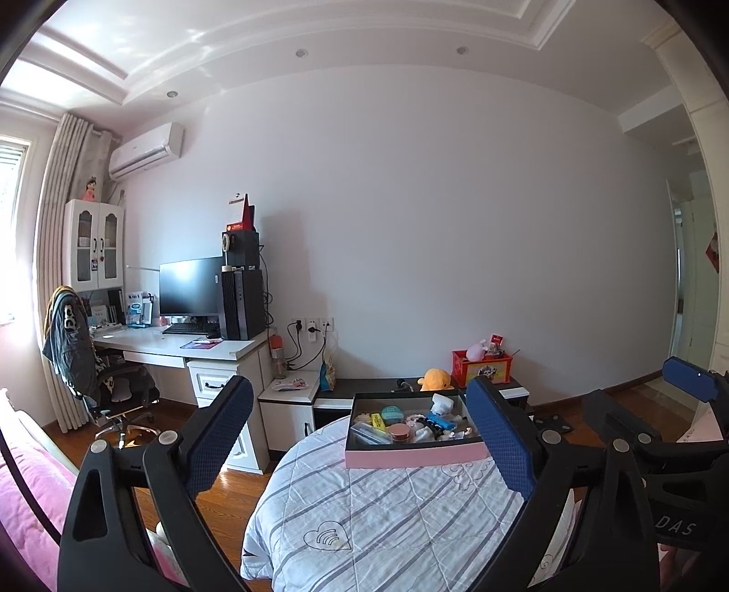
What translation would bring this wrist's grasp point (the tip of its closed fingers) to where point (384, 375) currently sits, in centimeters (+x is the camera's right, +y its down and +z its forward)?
(16.6, 42.9, 154.8)

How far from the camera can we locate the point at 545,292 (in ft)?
5.186

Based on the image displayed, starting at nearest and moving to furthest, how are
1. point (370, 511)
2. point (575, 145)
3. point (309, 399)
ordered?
point (370, 511) → point (309, 399) → point (575, 145)

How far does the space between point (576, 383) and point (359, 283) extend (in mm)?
1847

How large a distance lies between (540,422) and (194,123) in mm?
3401

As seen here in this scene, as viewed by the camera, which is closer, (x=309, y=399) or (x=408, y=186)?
(x=309, y=399)

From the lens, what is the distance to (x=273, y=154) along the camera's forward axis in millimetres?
1608

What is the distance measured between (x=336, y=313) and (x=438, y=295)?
617 mm

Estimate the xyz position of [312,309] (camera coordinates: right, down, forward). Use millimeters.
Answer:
(-272, 62, 1670)

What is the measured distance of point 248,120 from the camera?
1.591m

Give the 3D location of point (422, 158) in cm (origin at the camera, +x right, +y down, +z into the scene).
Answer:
(40.4, -87.8, 156.1)

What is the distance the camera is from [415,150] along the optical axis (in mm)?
1559

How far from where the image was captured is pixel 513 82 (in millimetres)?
1431

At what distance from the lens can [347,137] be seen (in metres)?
1.574

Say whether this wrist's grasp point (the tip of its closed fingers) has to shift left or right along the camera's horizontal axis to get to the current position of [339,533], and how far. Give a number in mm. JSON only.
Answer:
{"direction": "left", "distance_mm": 26}

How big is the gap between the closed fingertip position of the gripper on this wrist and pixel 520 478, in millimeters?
87

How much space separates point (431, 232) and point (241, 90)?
178.4cm

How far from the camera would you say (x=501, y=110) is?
58.20 inches

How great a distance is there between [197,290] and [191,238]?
1.423 feet

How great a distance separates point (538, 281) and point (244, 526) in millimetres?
2164

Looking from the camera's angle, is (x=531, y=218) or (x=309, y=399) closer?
(x=309, y=399)

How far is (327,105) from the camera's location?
155.6cm

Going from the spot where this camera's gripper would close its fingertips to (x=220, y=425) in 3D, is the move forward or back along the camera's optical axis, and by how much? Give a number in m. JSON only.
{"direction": "back", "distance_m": 0.048}

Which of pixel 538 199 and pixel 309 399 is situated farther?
pixel 538 199

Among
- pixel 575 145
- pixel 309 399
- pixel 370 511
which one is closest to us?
pixel 370 511

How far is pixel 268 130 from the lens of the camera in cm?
159.3

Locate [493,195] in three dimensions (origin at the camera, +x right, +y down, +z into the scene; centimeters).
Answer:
(86.6, -66.3, 155.3)
